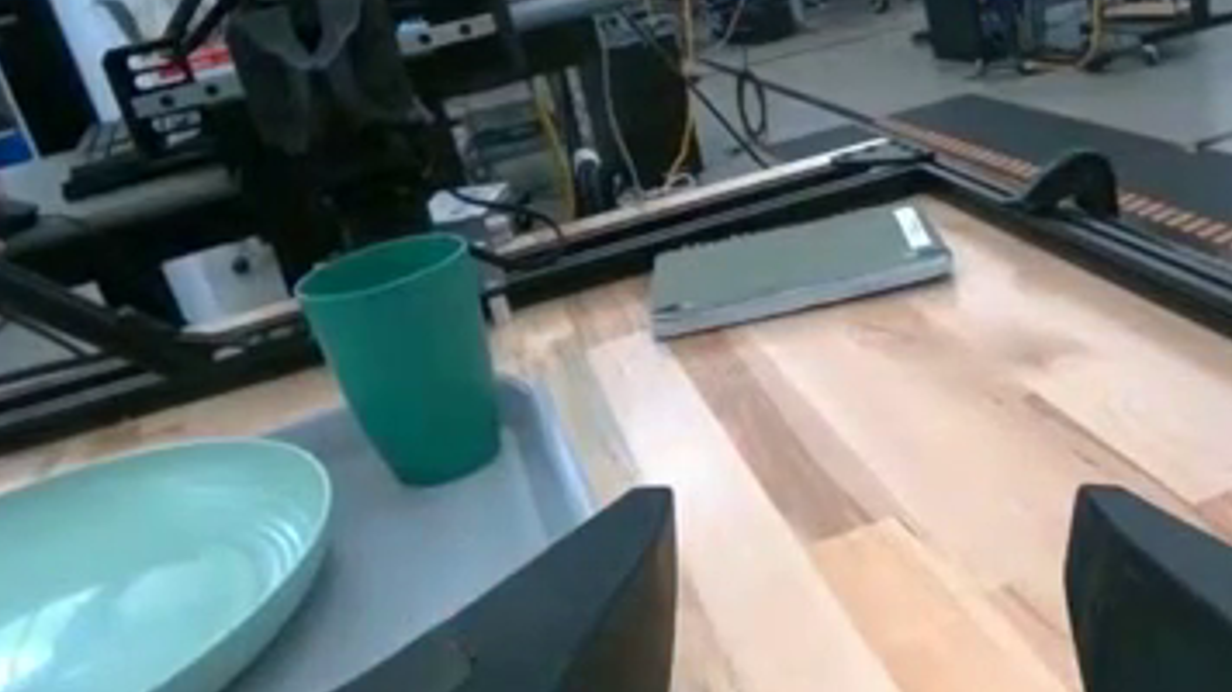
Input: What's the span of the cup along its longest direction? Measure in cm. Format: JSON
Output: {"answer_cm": 12.4}
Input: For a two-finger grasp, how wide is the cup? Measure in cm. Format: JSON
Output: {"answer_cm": 6.6}
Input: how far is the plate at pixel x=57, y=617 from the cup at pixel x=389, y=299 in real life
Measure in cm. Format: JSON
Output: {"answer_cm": 20.2}
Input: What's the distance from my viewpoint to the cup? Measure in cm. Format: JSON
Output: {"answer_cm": 48.9}
